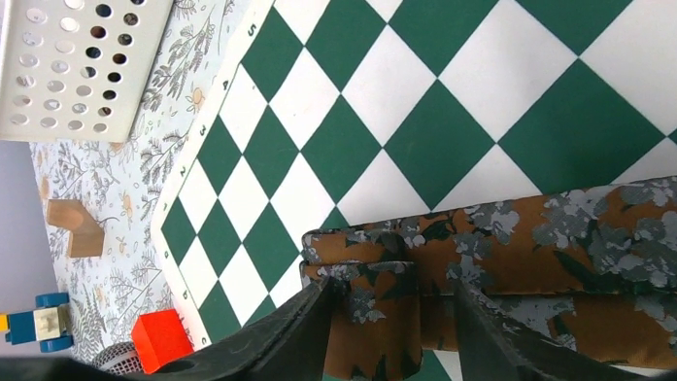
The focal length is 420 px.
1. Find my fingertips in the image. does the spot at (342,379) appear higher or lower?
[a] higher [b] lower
b
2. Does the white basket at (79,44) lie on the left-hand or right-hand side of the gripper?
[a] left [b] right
a
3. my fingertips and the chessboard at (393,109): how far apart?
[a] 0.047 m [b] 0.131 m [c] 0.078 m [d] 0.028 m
c
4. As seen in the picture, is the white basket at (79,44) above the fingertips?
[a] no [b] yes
b
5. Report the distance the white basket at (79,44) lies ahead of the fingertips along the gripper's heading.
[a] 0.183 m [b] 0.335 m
a
